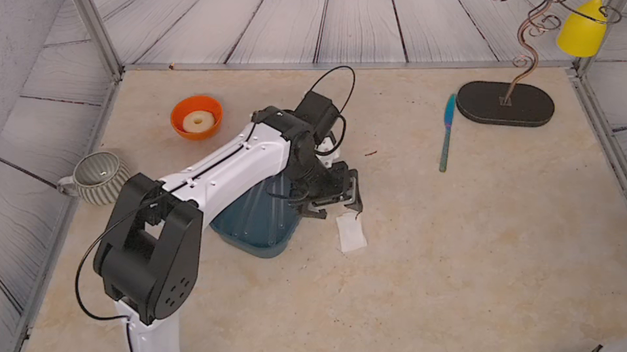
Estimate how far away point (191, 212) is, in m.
0.493
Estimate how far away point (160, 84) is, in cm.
121.5
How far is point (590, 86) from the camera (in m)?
1.246
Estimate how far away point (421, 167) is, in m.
1.048
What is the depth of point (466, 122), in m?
1.111
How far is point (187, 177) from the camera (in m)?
0.538
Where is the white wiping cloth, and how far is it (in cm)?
(350, 233), 92.9 cm
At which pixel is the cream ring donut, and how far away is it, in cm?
(194, 121), 107.7 cm
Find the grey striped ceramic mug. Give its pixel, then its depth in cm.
(89, 180), 100.8 cm
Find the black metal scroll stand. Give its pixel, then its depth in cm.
(512, 103), 113.3 cm
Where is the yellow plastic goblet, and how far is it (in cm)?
(582, 34), 99.0 cm
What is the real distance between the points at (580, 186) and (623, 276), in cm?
19.0
